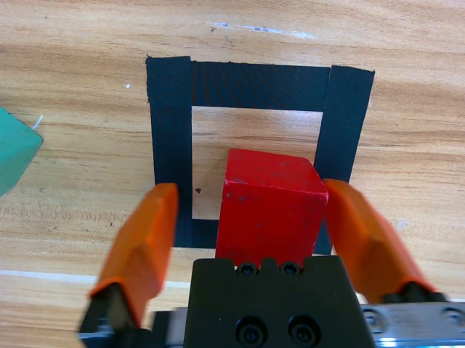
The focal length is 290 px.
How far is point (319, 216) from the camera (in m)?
0.11
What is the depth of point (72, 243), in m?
0.17
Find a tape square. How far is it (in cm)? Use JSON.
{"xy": [258, 85], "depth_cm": 13.1}
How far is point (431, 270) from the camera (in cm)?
17.0
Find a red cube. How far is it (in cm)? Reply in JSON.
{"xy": [272, 203], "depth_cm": 10.6}
